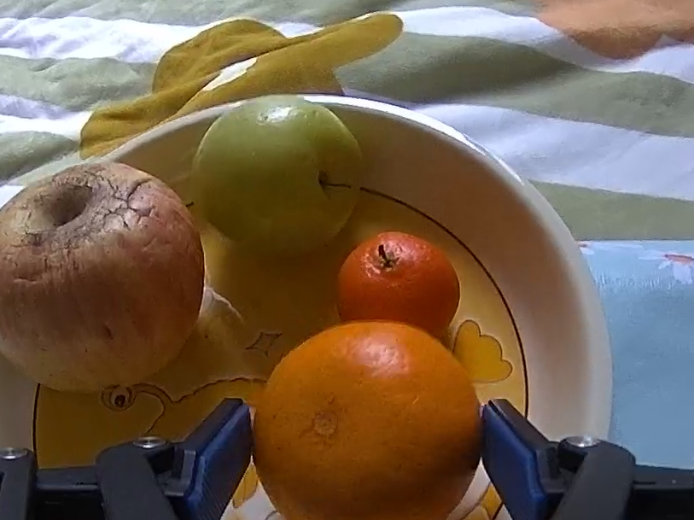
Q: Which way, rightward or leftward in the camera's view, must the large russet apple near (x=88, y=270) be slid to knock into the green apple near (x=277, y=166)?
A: rightward
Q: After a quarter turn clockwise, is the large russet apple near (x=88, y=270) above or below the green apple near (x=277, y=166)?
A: above
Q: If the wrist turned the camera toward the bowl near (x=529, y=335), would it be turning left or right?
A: right
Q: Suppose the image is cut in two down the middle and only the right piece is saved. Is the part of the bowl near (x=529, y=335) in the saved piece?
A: yes
